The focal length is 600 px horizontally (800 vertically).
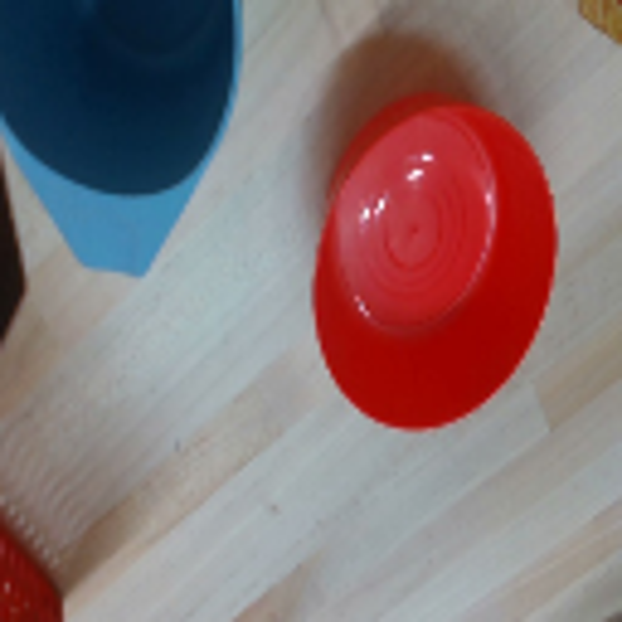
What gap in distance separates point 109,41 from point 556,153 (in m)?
0.22

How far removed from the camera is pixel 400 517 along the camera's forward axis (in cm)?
39.4

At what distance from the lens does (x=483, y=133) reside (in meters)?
0.29

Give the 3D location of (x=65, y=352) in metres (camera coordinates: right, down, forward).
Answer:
(-0.131, 0.017, 0.322)

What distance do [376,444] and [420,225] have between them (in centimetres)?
11.1

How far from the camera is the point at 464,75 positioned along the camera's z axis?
11.34 inches

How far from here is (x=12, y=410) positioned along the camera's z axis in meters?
0.33

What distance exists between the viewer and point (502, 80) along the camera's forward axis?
29.1 cm

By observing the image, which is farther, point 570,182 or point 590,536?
point 590,536

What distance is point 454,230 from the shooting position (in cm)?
31.8

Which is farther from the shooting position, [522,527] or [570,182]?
[522,527]

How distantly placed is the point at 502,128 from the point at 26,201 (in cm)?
22.4

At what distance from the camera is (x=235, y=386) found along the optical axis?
0.34m

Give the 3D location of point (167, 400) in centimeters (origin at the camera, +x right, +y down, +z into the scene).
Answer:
(-8.2, 3.9, 34.0)

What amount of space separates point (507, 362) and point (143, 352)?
0.632 feet

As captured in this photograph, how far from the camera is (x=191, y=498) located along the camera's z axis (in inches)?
14.53

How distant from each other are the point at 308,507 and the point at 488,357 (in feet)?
0.45

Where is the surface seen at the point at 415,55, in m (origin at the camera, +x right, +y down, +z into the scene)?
(0.048, -0.089, 0.282)

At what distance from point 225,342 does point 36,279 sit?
98 mm

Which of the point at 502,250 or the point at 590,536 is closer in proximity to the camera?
the point at 502,250

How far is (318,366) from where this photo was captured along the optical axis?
0.34 m
